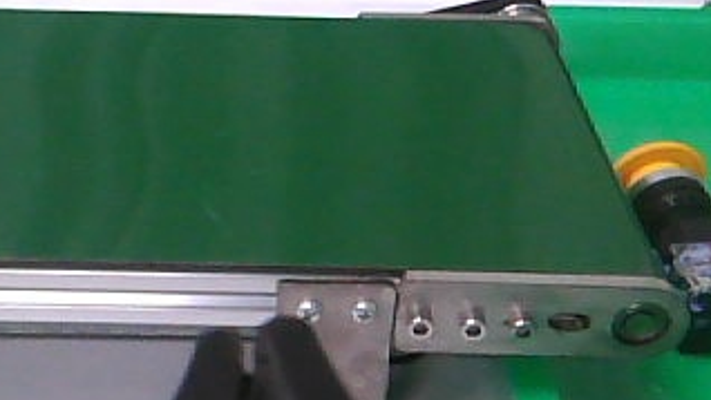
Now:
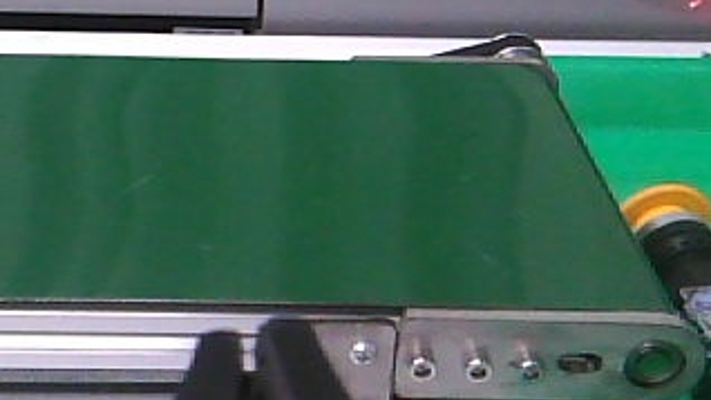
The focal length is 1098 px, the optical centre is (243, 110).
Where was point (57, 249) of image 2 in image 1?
[73, 208]
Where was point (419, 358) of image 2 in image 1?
[417, 317]
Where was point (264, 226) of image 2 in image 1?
[272, 187]
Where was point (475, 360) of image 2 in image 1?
[470, 320]
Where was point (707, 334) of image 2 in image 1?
[694, 289]
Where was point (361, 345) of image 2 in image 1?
[362, 304]
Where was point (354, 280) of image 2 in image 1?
[356, 241]
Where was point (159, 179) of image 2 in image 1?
[171, 139]
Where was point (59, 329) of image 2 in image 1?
[76, 286]
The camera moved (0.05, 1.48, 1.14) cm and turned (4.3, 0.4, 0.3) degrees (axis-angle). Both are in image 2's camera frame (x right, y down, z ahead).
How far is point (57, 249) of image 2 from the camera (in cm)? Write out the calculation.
Match in image 1: (73, 208)
Lens distortion: small
Corrected for the turn = (73, 208) rotated by (-4.3, -0.4, -0.3) degrees = (64, 293)
Parallax in y = 293 - 249 = 44 px
Pixels from centre = 293 - 110 = 183 px
Depth = (focal length * move down - pixels from centre * move ahead) / parallax = (1098 * 1.48 - 183 * 1.14) / 44 = (1625.04 - 208.62) / 44 = 1416.42 / 44 = 32.2 cm
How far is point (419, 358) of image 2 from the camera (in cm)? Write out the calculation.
Match in image 1: (417, 317)
Lens distortion: small
Corrected for the turn = (417, 317) rotated by (-4.3, -0.4, -0.3) degrees = (413, 403)
Parallax in y = 403 - 358 = 45 px
Pixels from centre = 403 - 110 = 293 px
Depth = (focal length * move down - pixels from centre * move ahead) / parallax = (1098 * 1.48 - 293 * 1.14) / 45 = (1625.04 - 334.02) / 45 = 1291.02 / 45 = 28.7 cm
